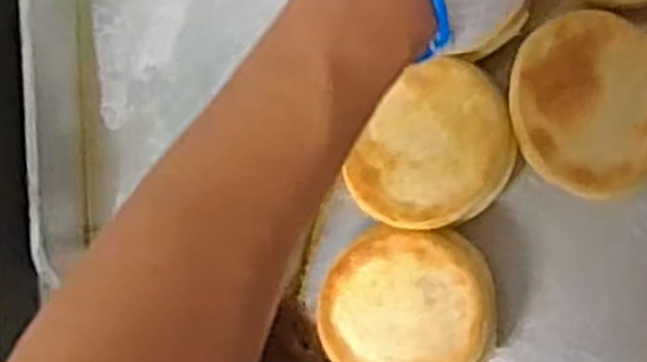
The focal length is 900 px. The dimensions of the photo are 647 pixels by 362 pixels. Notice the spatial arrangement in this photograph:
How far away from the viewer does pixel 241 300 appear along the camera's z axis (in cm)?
33.8

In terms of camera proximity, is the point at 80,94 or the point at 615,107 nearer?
the point at 615,107

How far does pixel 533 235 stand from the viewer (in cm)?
55.8

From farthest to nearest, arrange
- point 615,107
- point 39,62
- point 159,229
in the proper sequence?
point 39,62, point 615,107, point 159,229

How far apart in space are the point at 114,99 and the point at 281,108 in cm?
38.8

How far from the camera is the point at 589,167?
1.672 ft

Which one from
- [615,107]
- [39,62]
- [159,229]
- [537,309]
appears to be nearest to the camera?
[159,229]

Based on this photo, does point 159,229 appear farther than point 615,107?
No

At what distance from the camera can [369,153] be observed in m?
0.549

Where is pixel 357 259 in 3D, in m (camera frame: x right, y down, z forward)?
(0.022, 0.049, 0.563)

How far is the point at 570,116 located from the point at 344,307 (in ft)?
0.595

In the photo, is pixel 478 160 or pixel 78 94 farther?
pixel 78 94

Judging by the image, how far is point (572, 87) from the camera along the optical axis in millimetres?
512

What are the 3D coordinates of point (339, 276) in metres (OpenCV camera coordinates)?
(0.010, 0.060, 0.566)

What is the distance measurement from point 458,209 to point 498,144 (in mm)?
46

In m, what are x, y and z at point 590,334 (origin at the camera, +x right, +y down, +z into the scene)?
(0.168, 0.097, 0.546)

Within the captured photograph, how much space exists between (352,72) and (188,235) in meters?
0.092

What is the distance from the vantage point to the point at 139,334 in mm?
313

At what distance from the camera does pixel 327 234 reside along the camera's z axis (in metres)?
0.604

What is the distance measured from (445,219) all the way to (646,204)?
12.7 centimetres

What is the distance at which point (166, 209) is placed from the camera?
1.111ft

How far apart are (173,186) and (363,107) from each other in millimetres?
81

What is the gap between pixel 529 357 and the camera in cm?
55.9
